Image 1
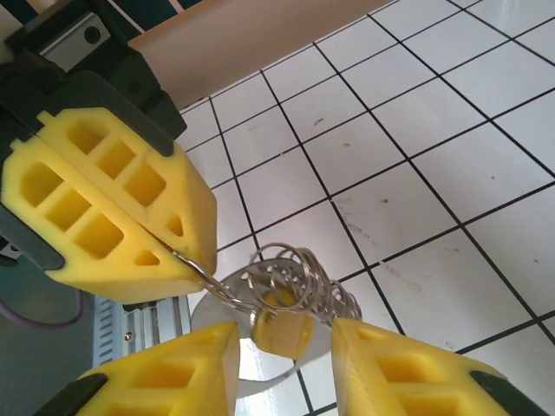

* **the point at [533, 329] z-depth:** 27.0 cm
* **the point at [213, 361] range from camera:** 6.9 cm
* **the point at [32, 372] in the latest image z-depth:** 41.3 cm
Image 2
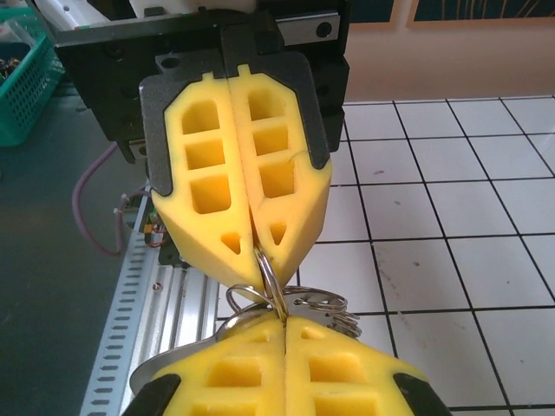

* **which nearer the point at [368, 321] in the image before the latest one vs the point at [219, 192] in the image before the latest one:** the point at [368, 321] in the image before the latest one
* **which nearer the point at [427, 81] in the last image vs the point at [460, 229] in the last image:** the point at [460, 229] in the last image
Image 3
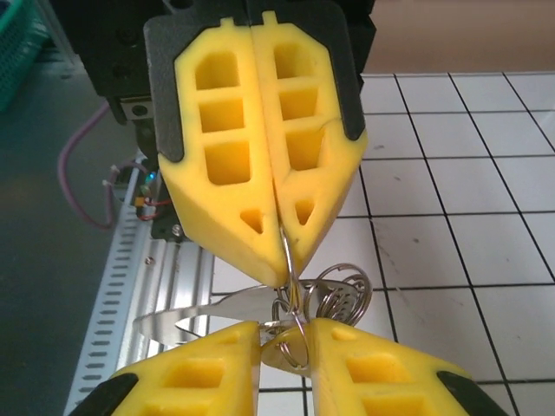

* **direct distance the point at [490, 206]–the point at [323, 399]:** 47.5 cm
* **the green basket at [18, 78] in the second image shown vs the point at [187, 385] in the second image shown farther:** the green basket at [18, 78] in the second image shown
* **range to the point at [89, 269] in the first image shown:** 9.2 cm
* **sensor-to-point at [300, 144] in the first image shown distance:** 46.4 cm
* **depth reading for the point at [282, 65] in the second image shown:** 10.5 cm
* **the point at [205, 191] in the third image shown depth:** 7.8 cm
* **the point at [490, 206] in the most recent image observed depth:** 45.4 cm
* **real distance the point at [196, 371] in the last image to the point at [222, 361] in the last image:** 0.7 cm
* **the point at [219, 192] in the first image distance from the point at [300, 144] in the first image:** 12.8 cm
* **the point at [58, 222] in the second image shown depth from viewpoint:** 49.0 cm
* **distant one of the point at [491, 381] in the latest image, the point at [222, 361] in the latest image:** the point at [491, 381] in the latest image
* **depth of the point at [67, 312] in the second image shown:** 40.8 cm
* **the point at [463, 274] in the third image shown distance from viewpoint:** 40.0 cm
